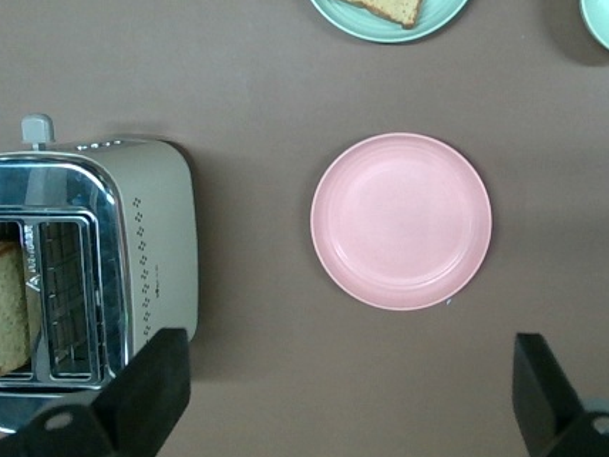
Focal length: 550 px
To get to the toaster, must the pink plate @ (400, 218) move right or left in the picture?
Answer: left
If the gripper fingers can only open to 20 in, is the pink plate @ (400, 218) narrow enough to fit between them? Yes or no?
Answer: yes
